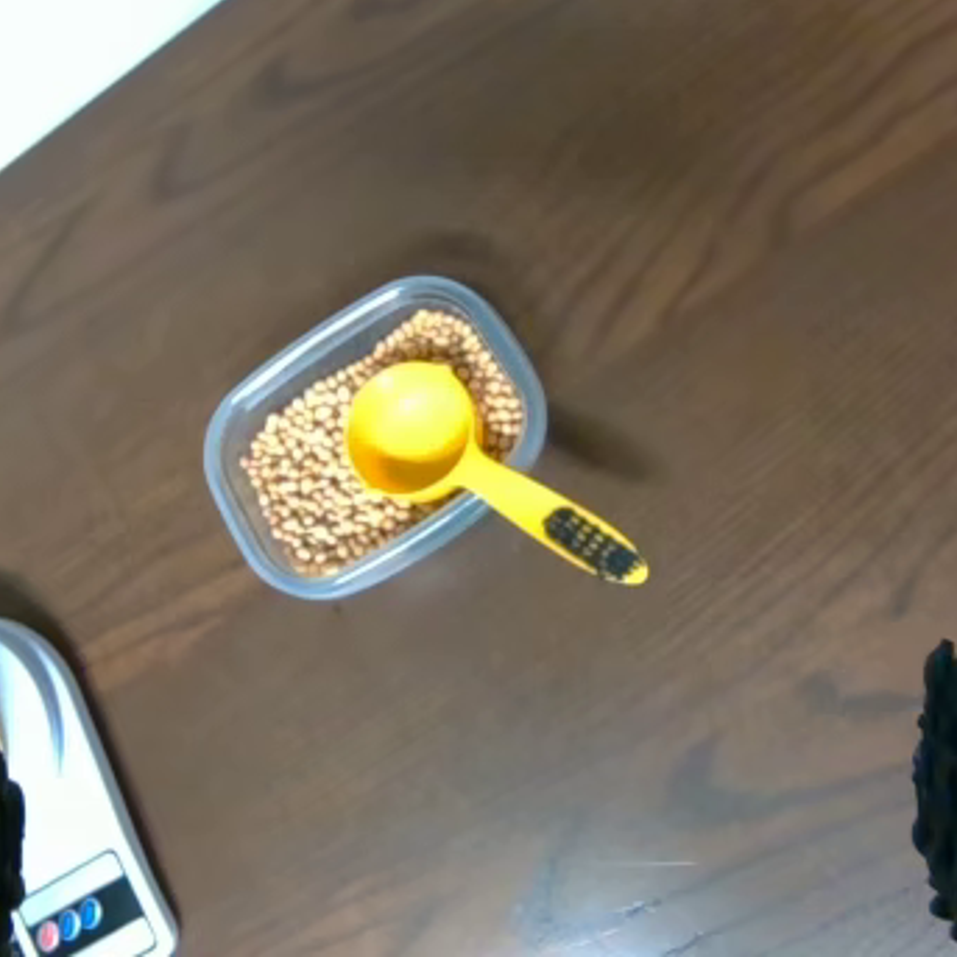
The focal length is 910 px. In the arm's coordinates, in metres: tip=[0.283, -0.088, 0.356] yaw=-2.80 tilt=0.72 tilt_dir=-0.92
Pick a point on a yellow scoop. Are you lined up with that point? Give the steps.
Yellow scoop: at (422, 458)
Where the gripper would land if it went straight down: (634, 708)
Gap right in the picture ≈ -0.090 m
Gap up in the picture ≈ 0.115 m
Picture right, in the arm's axes = (cos(yaw), sin(yaw)) = (cos(-2.80), sin(-2.80)) = (-0.942, -0.335)
Picture up, in the arm's axes = (-sin(yaw), cos(yaw)) = (0.335, -0.942)
Move = gap right · picture right + gap up · picture up = -0.090 · (-0.942, -0.335) + 0.115 · (0.335, -0.942) = (0.123, -0.078) m
New position = tip + move = (0.283, -0.088) + (0.123, -0.078) = (0.406, -0.166) m
Distance to move = √(0.123² + (-0.078)²) = 0.146 m
Lined up (within 0.02 m)? 0.146 ≥ 0.02, so no
